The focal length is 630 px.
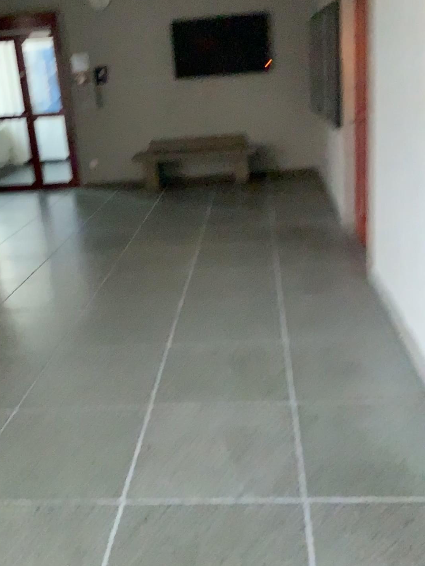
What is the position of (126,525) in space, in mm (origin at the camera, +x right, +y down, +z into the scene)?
(-308, 861, 2291)

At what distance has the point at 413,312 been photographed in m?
3.45

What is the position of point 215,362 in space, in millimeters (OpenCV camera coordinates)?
(13, 422, 3375)

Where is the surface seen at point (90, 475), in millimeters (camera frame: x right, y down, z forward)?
(-492, 773, 2576)

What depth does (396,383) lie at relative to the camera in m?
3.05

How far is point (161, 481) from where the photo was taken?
8.21 ft

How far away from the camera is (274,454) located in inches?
103

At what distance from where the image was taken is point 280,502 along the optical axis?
2347 mm

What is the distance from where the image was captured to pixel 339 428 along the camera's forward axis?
2.74m

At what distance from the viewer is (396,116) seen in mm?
3690

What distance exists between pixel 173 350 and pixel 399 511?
1593mm

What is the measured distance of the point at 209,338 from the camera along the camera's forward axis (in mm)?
3644

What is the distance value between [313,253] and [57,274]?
2026 mm

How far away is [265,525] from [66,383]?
1.44 meters

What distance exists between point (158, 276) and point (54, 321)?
0.94m

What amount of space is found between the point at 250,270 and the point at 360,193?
3.45ft

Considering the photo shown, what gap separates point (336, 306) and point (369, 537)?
196 cm

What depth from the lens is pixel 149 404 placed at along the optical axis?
3.04 metres
